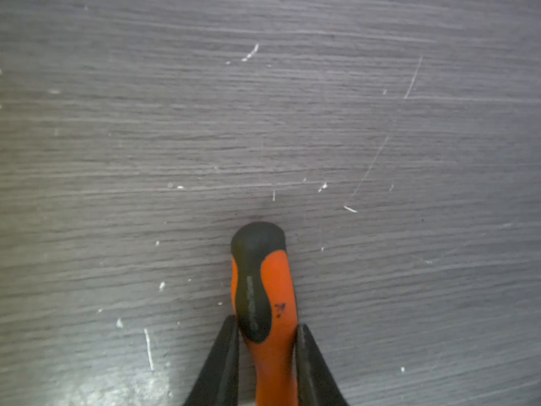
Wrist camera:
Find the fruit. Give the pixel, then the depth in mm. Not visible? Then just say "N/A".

N/A

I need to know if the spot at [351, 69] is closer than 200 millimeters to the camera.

yes

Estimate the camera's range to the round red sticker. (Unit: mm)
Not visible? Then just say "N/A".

N/A

